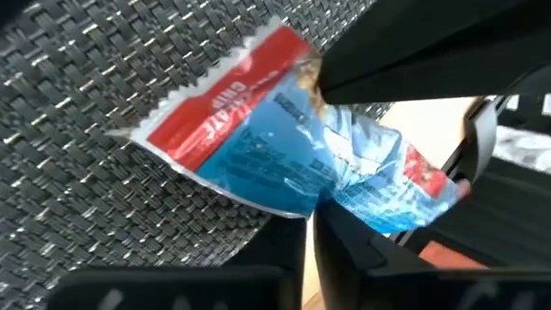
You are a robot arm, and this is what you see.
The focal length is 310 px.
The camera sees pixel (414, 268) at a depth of 2 inches.
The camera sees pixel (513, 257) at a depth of 60 inches.
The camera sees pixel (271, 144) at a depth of 3 inches.
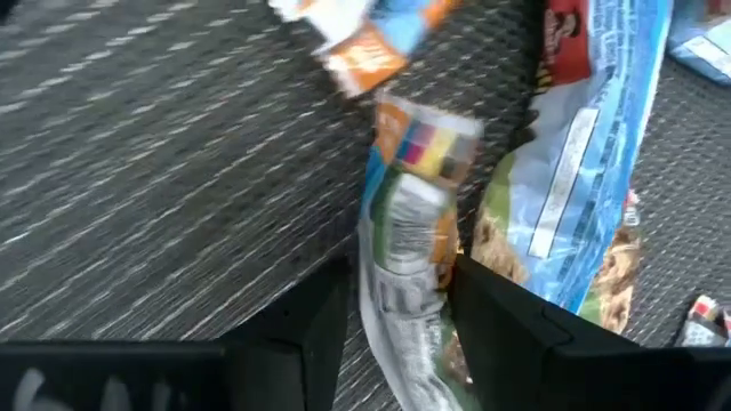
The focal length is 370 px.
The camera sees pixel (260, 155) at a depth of 4 inches.
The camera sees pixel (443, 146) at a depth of 4 inches.
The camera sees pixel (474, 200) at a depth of 5 inches.
